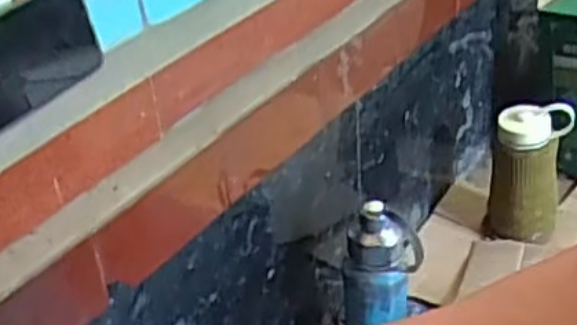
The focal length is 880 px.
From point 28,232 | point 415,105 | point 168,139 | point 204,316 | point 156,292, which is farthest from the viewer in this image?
point 415,105

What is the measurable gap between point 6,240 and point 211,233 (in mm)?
226

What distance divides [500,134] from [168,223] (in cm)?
42.6

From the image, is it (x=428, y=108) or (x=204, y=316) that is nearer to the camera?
(x=204, y=316)

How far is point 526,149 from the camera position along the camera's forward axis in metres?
1.092

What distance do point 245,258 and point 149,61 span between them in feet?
0.814

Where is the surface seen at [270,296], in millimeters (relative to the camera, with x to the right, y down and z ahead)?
(-19, 144, 937)

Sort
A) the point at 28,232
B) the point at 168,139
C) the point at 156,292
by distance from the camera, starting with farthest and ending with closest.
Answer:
the point at 156,292 → the point at 168,139 → the point at 28,232

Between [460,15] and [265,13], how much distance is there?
1.351 ft

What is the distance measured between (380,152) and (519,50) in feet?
1.356

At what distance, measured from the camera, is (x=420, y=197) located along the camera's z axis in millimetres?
1211

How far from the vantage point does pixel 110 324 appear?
2.396ft

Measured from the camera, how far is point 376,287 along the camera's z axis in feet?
2.974

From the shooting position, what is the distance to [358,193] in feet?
3.503

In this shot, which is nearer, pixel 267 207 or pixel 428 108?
pixel 267 207

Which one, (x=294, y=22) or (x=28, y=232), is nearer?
(x=28, y=232)

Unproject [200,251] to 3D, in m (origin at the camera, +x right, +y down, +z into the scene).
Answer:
(-0.080, 0.080, 0.791)

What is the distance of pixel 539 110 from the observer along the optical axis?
109.6cm

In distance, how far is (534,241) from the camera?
3.863 feet

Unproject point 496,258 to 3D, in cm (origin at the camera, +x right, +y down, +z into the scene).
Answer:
(27.3, 12.6, 115.0)

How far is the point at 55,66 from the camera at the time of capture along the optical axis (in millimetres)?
624

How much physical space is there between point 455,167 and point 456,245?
0.147m

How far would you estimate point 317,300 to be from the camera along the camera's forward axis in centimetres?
103.4
